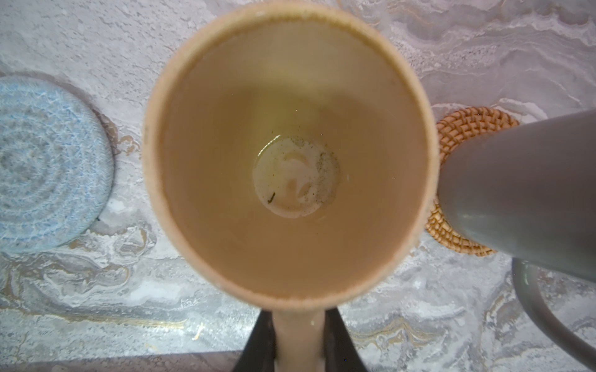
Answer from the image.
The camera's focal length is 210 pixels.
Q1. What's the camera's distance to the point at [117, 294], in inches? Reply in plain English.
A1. 5.8 inches or so.

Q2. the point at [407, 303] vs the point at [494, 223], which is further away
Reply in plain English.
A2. The point at [407, 303] is further.

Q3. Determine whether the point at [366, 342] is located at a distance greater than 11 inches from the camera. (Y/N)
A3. N

